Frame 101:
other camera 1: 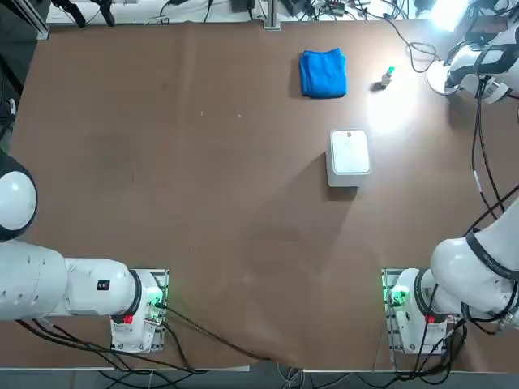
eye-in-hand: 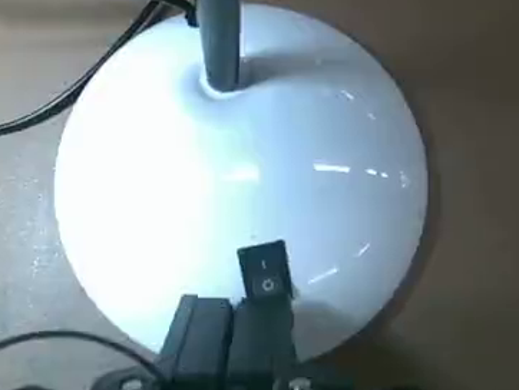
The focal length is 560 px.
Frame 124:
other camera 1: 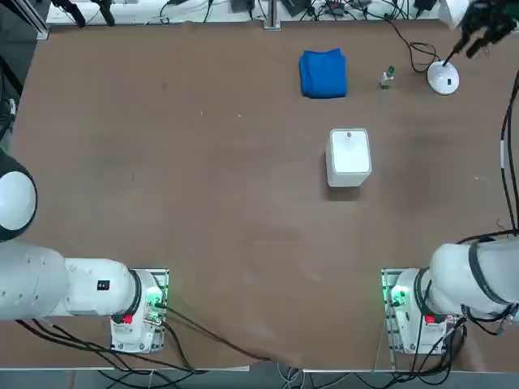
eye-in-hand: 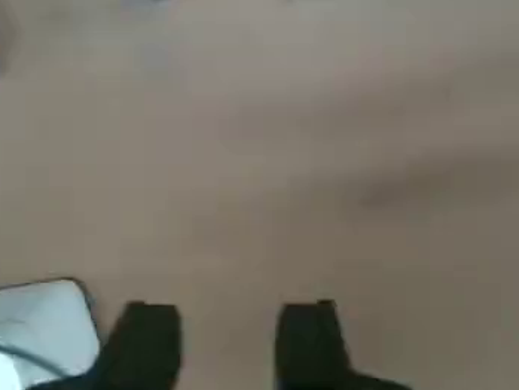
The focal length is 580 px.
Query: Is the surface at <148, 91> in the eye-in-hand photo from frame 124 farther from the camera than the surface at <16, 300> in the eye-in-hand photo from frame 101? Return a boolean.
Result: true
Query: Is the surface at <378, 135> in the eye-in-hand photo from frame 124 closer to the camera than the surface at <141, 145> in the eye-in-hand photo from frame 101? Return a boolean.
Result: false
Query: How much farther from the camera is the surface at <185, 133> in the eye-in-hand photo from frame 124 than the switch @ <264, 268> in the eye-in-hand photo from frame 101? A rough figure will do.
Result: 32 centimeters
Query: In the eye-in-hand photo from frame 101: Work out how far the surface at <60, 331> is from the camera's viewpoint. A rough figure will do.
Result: 21 centimeters
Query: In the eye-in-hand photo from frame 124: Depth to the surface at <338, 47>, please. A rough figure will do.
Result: 46 centimeters
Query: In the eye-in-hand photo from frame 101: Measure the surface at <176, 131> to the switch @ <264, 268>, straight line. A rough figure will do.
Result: 6 centimeters
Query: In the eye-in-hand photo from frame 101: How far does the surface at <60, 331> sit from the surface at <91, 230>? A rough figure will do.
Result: 4 centimeters
